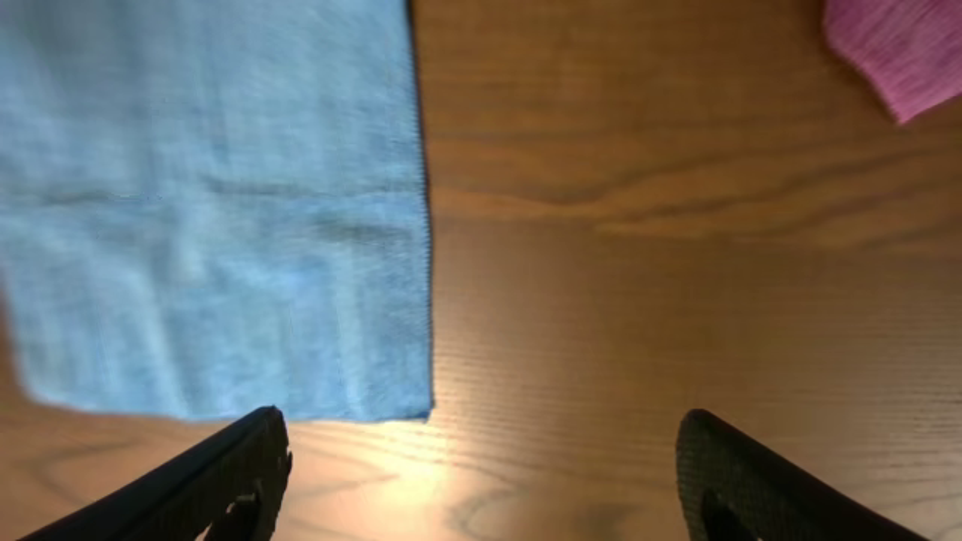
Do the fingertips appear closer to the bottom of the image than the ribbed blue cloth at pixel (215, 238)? Yes
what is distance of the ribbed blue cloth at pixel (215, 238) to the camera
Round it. 31 centimetres
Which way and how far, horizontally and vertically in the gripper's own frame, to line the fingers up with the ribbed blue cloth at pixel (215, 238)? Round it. 17 centimetres left and 4 centimetres down
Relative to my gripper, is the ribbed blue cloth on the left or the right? Left
